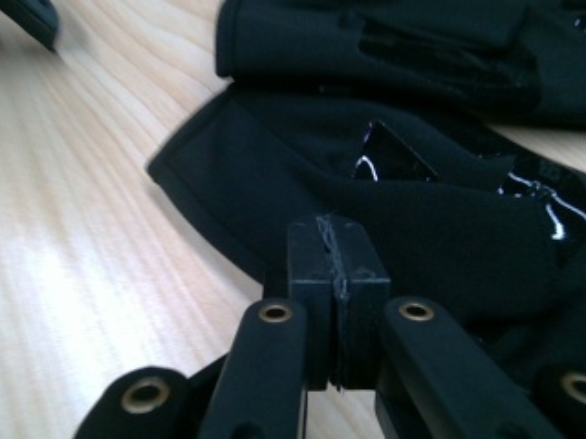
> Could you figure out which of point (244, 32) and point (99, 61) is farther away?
Point (99, 61).
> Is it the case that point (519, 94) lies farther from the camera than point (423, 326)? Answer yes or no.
Yes.
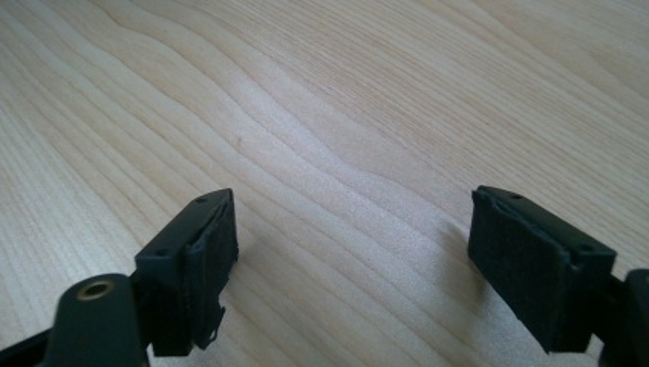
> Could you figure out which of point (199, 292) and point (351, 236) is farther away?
Point (351, 236).
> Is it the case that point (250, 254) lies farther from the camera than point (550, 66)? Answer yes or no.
No.
